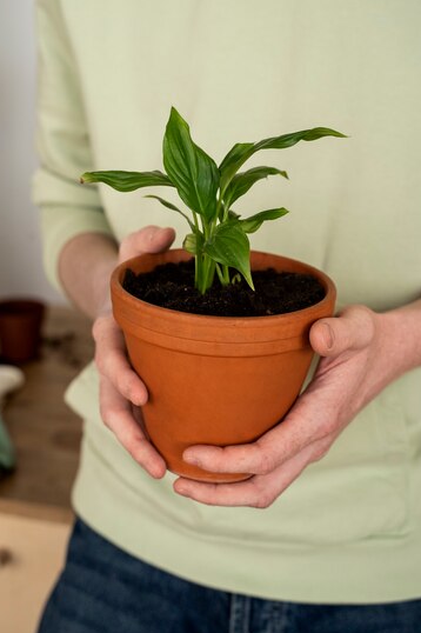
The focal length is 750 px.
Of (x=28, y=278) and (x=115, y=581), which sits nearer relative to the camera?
(x=115, y=581)

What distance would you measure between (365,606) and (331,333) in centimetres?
37

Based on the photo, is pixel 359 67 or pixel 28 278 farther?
pixel 28 278

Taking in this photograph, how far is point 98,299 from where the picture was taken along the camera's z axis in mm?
732

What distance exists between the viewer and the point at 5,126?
1.67m

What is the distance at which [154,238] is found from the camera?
0.58 meters

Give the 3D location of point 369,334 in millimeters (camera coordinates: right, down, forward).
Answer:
(112, 13, 529)

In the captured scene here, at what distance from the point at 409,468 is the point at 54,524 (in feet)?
1.83

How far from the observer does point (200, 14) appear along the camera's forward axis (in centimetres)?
68

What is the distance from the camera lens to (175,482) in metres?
0.54

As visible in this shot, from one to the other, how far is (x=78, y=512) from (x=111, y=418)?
310mm

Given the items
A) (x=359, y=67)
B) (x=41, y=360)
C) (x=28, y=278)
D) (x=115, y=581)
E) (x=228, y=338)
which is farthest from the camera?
(x=28, y=278)

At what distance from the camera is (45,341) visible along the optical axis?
1.56 m

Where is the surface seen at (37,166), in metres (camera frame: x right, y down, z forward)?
(-0.40, -0.34, 1.70)

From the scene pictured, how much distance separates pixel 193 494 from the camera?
0.54 metres

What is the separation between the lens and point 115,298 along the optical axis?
20.1 inches

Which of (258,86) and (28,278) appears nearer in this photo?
(258,86)

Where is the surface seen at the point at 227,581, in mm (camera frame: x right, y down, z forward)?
(16, 253, 716)

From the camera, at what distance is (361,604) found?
0.72m

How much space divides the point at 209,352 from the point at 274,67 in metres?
0.32

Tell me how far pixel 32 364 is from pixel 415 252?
96 cm

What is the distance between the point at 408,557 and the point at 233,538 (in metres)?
0.17

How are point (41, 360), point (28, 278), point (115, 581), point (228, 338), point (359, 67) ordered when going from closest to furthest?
point (228, 338) < point (359, 67) < point (115, 581) < point (41, 360) < point (28, 278)
